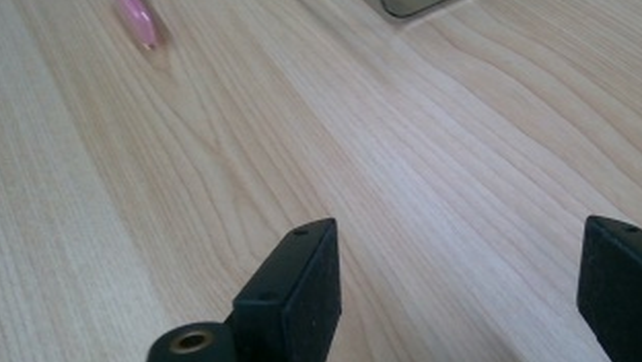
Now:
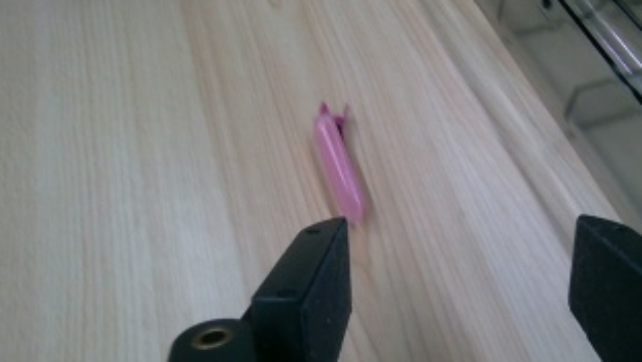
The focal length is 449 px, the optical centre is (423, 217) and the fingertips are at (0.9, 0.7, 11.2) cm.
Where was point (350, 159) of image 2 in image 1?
[147, 8]
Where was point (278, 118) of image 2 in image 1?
out of view
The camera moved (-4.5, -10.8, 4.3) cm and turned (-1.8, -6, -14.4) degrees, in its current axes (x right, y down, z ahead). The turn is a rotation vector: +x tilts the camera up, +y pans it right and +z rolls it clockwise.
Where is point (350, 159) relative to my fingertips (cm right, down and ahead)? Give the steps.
In image 1: (147, 8)
Lens distortion: small
Without the rotation = (147, 8) rotated by (1.8, 6, 14.4) degrees = (262, -53)
Parallax in y = -53 - 159 = -212 px
Pixels from centre = -53 - 217 = -270 px
Depth = (focal length * move down - pixels from centre * move ahead) / parallax = (449 * (-10.8) - (-270) * 4.3) / (-212) = (-4849.2 - (-1161)) / (-212) = -3688.2 / (-212) = 17.4 cm
Right of the camera = (x - centre x) * depth / focal length = (350 - 423) * 17.4 / 449 = -2.8 cm
Down from the camera = (y - centre y) * depth / focal length = (159 - 217) * 17.4 / 449 = -2.2 cm
From the fingertips = (right, down, depth) - fingertips = (-2.8, -2.2, 17.4) - (0.9, 0.7, 11.2) = (-3.7, -2.9, 6.2) cm
Between the fingers? no
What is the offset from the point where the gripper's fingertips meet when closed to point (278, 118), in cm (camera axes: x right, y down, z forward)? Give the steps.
In image 1: out of view, so can't triangulate
Depth by eye ~ 18.0 cm
Right of the camera = (x - centre x) * depth / focal length = (278 - 423) * 18.0 / 449 = -5.8 cm
Down from the camera = (y - centre y) * depth / focal length = (118 - 217) * 18.0 / 449 = -4.0 cm
From the fingertips = (right, down, depth) - fingertips = (-5.8, -4.0, 18.0) - (0.9, 0.7, 11.2) = (-6.7, -4.7, 6.8) cm
Between the fingers? no
